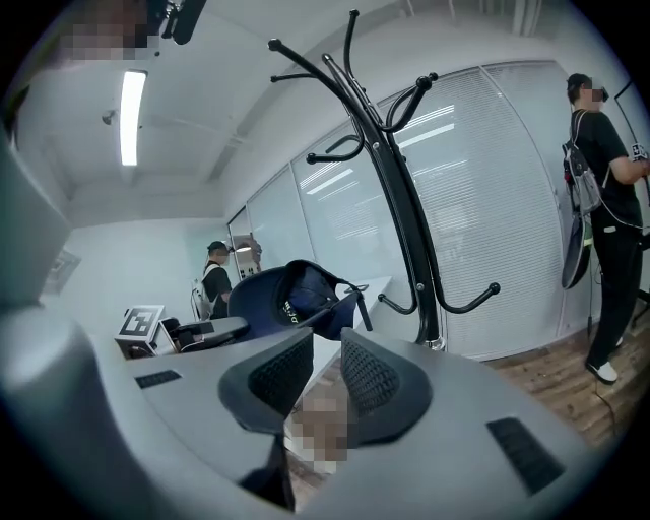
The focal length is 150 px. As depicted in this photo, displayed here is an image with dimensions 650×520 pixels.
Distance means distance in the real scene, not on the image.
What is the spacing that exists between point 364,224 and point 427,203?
0.505 m

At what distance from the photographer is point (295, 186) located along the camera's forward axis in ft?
5.180

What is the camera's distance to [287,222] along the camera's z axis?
1711 mm

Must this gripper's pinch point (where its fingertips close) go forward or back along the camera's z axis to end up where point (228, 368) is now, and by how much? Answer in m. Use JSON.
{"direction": "back", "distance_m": 0.056}

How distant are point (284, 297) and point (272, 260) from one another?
5.886 feet

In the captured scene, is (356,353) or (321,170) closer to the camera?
(356,353)

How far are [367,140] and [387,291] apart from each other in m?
1.177

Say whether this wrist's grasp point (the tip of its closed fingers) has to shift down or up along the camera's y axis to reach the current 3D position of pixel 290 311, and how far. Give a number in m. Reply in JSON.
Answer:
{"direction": "down", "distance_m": 0.051}

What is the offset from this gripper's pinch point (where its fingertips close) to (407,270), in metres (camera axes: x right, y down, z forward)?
(0.144, -0.030, 0.133)

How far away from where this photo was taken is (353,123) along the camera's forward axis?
22.8 centimetres

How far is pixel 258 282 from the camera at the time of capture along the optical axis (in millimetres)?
258

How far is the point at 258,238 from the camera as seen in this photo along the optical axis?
2.098 meters

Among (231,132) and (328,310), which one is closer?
(328,310)

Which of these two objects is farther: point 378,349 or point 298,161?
point 298,161

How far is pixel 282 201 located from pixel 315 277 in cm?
165.7

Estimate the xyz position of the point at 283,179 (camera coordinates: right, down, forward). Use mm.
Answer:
(-500, -915, 1664)

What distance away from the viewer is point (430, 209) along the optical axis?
928 millimetres

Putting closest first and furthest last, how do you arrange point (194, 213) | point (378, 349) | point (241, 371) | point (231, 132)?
point (241, 371), point (378, 349), point (231, 132), point (194, 213)

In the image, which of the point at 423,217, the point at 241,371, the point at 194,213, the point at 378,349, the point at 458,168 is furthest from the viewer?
the point at 194,213

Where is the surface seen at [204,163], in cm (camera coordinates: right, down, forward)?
(-217.0, -167.5, 205.7)

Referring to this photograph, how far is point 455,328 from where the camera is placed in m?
0.914

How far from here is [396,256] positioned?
44.05 inches

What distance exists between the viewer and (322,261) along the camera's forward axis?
1.513 m

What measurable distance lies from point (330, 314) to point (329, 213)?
4.114 feet

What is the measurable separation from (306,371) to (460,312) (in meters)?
0.266

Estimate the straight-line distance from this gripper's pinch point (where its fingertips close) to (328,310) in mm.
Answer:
130

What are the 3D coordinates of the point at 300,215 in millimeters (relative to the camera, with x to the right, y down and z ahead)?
(-279, -438, 1595)
